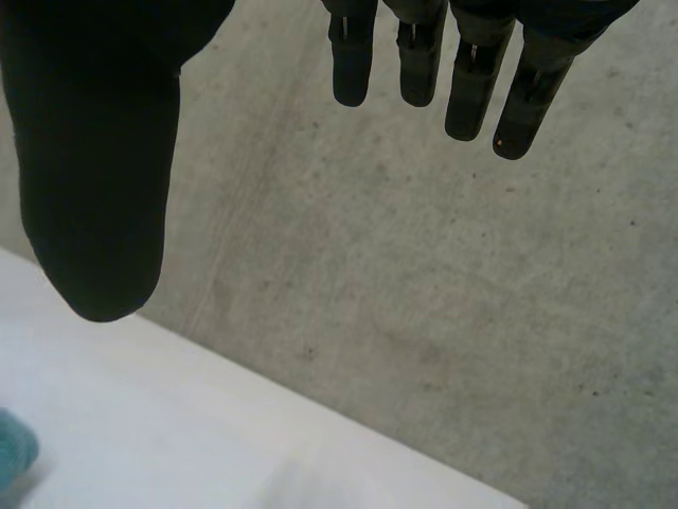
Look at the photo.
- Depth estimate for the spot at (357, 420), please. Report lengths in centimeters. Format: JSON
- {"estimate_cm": 70.1}
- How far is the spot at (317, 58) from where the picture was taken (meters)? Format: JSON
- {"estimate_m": 0.670}
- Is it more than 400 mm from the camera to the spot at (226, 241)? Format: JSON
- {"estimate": true}
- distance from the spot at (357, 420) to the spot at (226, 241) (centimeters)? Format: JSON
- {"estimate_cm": 37.7}
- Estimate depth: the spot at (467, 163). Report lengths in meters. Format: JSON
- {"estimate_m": 0.643}
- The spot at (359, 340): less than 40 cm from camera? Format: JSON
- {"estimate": false}
